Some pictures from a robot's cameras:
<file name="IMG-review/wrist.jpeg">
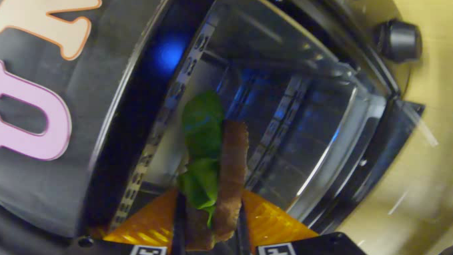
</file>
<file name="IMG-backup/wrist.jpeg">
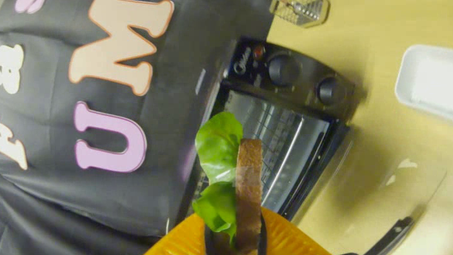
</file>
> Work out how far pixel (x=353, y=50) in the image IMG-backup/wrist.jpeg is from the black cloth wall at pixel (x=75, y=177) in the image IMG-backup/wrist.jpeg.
104.8 cm.
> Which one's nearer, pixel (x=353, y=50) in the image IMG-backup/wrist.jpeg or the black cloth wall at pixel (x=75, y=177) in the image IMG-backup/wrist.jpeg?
Pixel (x=353, y=50) in the image IMG-backup/wrist.jpeg.
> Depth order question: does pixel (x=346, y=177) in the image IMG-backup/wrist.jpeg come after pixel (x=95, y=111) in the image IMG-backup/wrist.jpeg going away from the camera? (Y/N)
N.
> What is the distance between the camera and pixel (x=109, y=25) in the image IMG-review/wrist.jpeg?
41.3 cm.
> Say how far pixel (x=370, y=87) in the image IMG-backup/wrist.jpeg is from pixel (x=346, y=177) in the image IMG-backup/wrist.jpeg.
15.6 cm.
